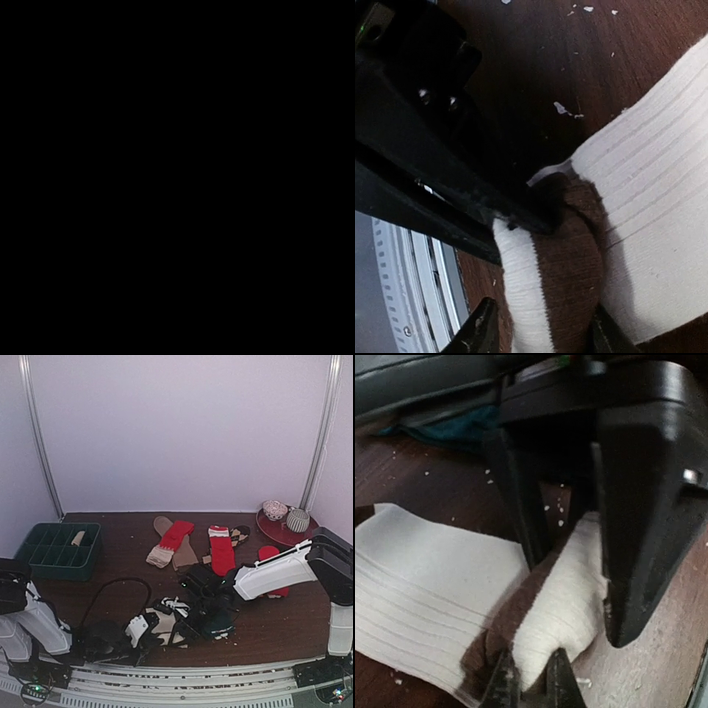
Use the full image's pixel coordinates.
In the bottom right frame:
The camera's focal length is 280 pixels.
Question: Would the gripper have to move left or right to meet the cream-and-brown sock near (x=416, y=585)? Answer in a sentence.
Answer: With the gripper as reference, the cream-and-brown sock near (x=416, y=585) sits to the left.

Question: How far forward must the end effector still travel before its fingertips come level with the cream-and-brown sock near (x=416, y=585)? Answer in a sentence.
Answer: The remaining forward travel before the fingers are even with the cream-and-brown sock near (x=416, y=585) is 3.6 cm.

